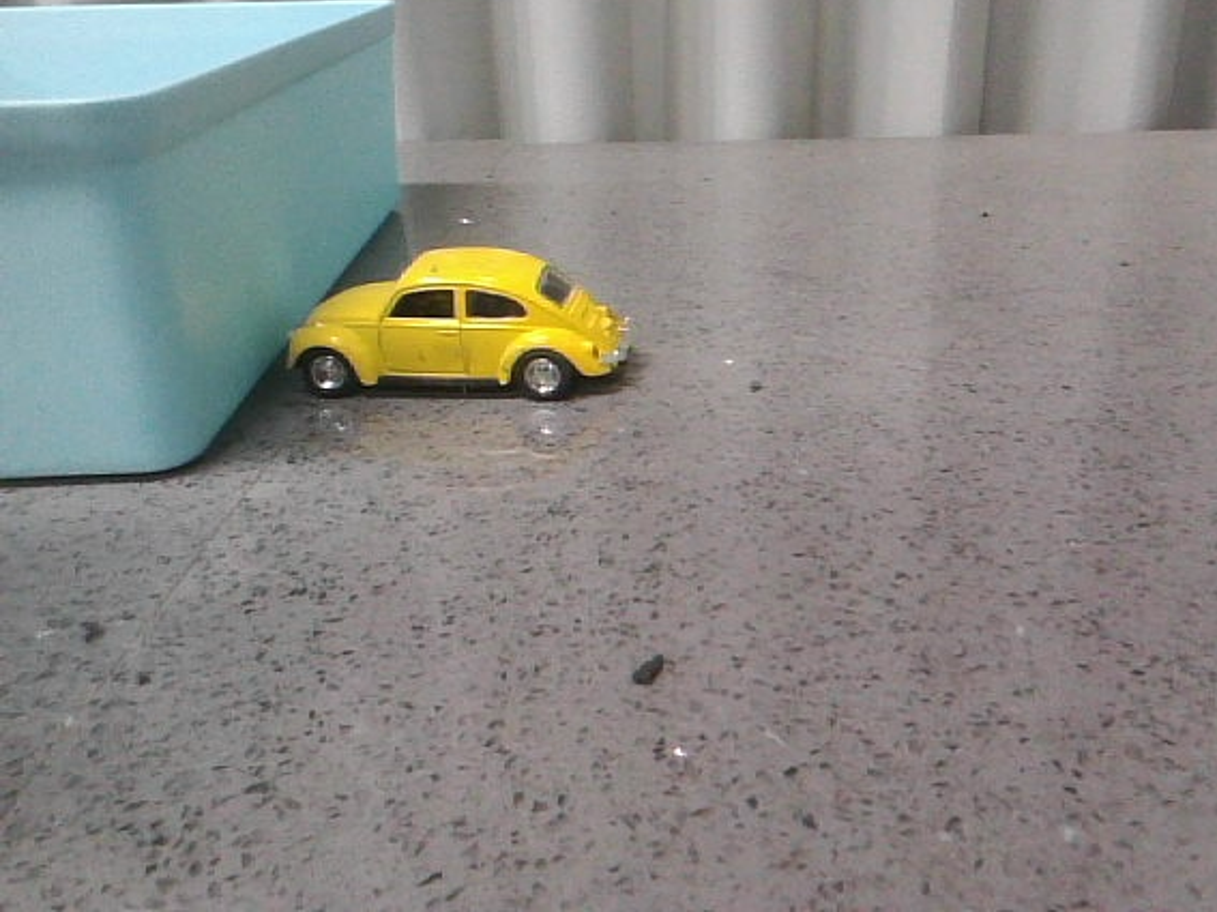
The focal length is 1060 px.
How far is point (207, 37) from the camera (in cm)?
53.0
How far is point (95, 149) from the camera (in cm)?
24.5
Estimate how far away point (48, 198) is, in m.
0.251
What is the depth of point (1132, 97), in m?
0.715
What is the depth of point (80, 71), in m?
0.530
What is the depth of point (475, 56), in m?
0.774
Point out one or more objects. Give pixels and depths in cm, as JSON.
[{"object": "grey pleated curtain", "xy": [739, 7], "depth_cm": 69.0}]
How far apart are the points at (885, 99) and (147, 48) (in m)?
0.457
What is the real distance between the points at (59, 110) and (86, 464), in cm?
9.4
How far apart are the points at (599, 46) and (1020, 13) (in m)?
0.304
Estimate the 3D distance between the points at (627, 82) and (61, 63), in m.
0.359
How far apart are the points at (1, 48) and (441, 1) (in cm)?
28.4
